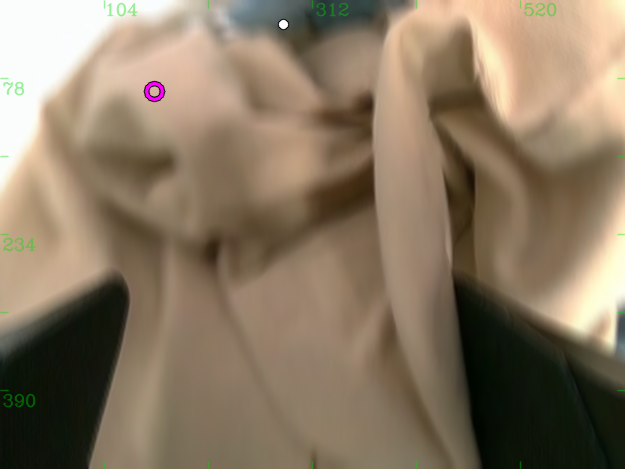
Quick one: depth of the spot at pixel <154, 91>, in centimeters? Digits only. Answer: 14.2
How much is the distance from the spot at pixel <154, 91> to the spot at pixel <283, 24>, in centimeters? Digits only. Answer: 5.1
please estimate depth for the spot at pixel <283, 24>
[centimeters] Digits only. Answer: 16.9
